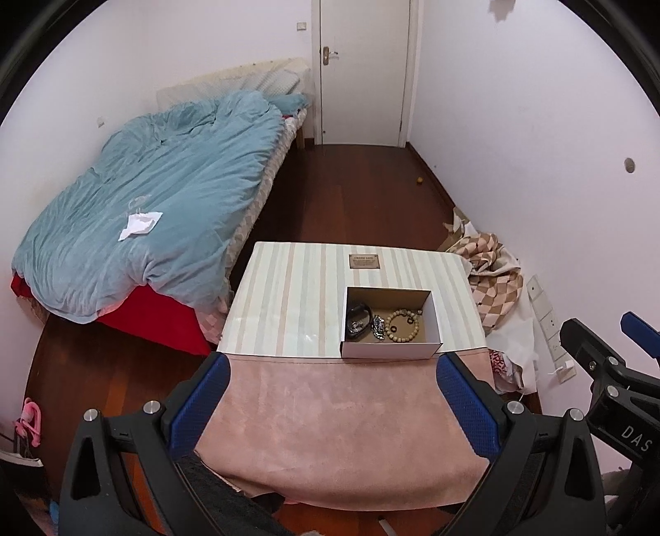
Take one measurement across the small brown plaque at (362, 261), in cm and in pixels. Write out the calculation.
Real size ≈ 7.6 cm
Edges: (349, 261), (378, 261)
Size in pixels = 378 - 349 = 29 px
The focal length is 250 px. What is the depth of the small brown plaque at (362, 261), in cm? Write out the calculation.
Distance = focal length · real size / size in pixels = 250 · 7.6 / 29 = 65.5 cm
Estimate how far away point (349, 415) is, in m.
0.40
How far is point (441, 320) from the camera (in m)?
0.52
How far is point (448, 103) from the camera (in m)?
1.31
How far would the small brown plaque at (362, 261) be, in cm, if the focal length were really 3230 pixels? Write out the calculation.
Distance = focal length · real size / size in pixels = 3230 · 7.6 / 29 = 846.5 cm
